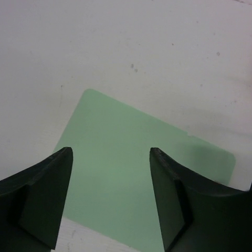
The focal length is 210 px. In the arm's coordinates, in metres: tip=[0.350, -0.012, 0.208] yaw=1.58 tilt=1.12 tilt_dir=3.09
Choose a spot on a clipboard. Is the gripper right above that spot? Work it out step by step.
Clipboard: at (143, 173)
Where the gripper would land: (101, 166)
Gap right in the picture ≈ 0.074 m
Gap up in the picture ≈ -0.012 m
Picture right, in the arm's axes = (cos(yaw), sin(yaw)) = (cos(1.58), sin(1.58)) = (-0.009, 1.000)
Picture up, in the arm's axes = (-sin(yaw), cos(yaw)) = (-1.000, -0.009)
Move = gap right × picture right + gap up × picture up = 0.074 × (-0.009, 1.000) + (-0.012) × (-1.000, -0.009) = (0.011, 0.074) m
Target = tip + move = (0.350, -0.012) + (0.011, 0.074) = (0.361, 0.062) m
Distance to move = √(0.011² + 0.074²) = 0.075 m
Lined up (within 0.02 m)? 0.075 ≥ 0.02, so no
